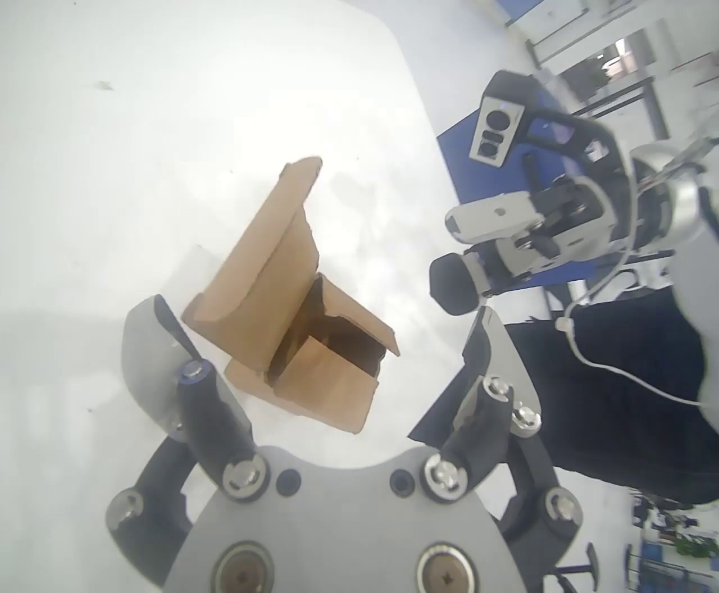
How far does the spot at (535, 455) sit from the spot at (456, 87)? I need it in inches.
Roughly 121.7 inches in a straight line.
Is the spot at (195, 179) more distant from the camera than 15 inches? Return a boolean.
False
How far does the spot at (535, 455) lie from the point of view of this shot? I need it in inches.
Roughly 2.9 inches.
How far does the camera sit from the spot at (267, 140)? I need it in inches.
10.5 inches from the camera.
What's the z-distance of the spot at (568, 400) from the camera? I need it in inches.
I'd say 21.5 inches.
